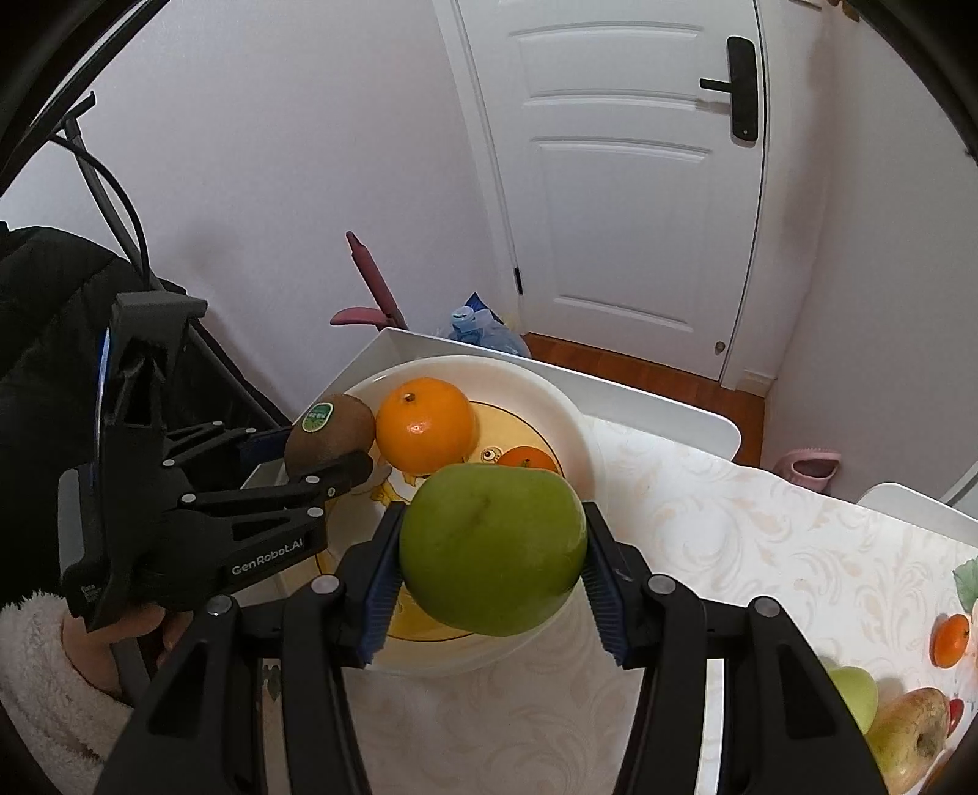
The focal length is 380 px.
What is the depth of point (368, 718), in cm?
14.5
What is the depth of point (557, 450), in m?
0.215
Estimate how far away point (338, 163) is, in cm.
59.8
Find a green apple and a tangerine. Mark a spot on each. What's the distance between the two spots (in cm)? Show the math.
Green apple: at (494, 542), depth ≈ 8.2 cm
Tangerine: at (426, 421), depth ≈ 20.3 cm
Gap in the image plane ≈ 4.4 cm
Depth gap = 20.3 - 8.2 = 12.1 cm
Total distance = √(gap in the image plane² + depth gap²) = √(4.4² + 12.1²) = 12.9 cm
